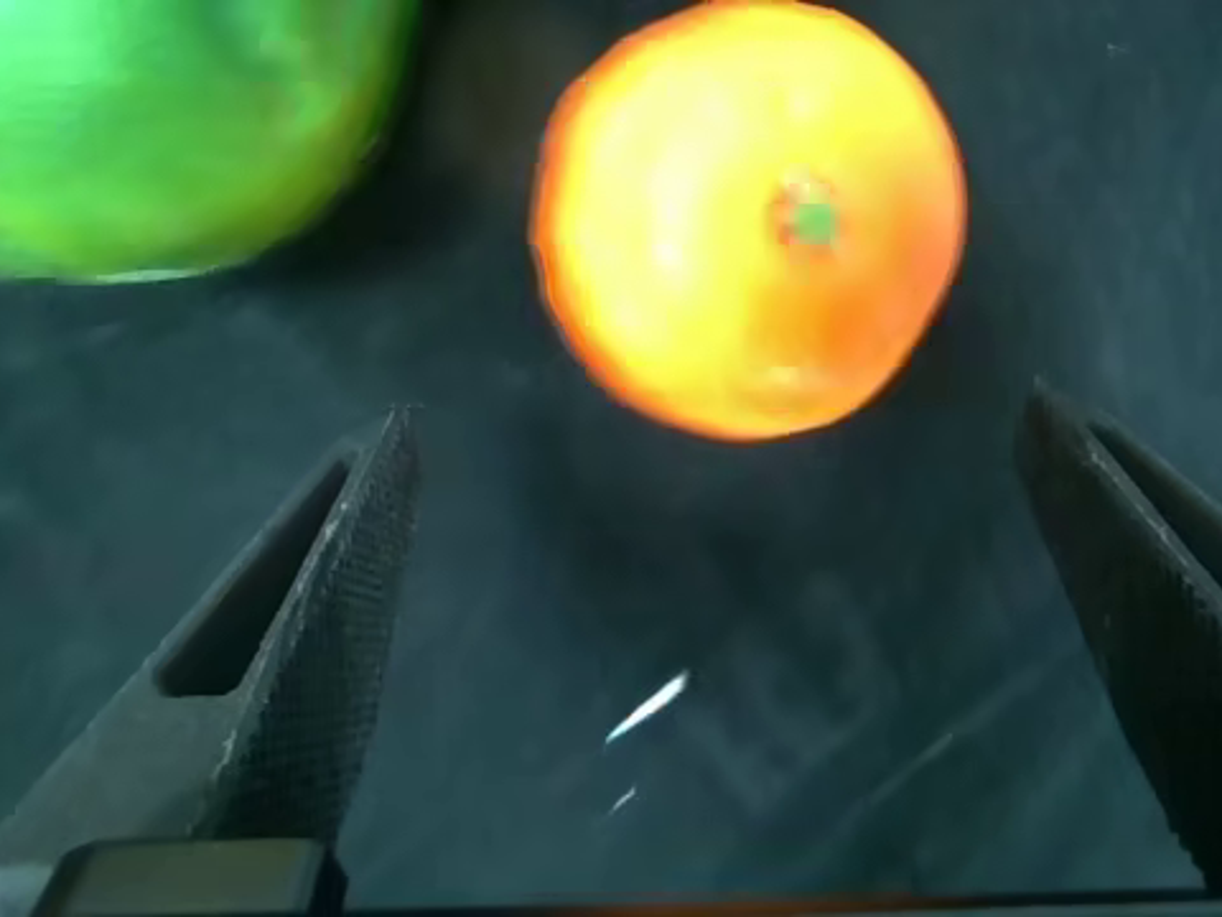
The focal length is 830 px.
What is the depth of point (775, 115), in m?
0.122
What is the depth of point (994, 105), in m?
0.188
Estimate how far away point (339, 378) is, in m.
0.162
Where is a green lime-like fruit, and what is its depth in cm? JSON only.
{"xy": [103, 138], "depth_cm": 9.8}
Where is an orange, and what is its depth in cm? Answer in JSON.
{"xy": [749, 215], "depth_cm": 12.3}
